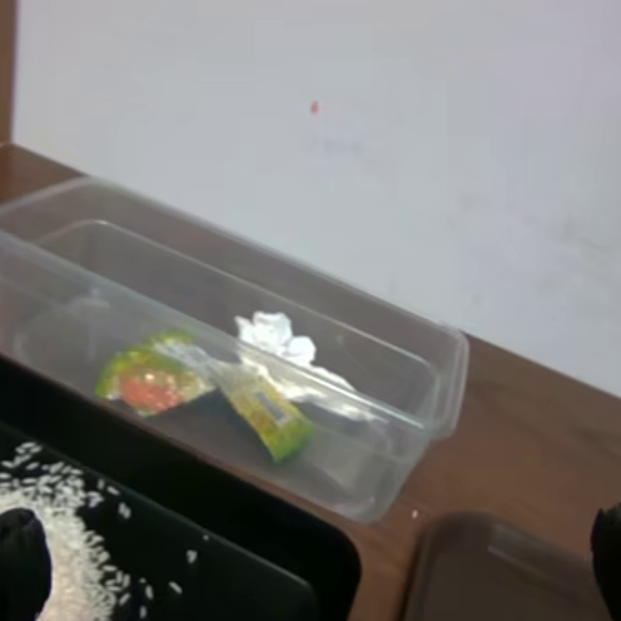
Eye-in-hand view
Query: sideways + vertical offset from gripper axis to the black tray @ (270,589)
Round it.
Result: left by 2 cm; down by 20 cm
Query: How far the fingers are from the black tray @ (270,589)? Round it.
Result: 25 cm
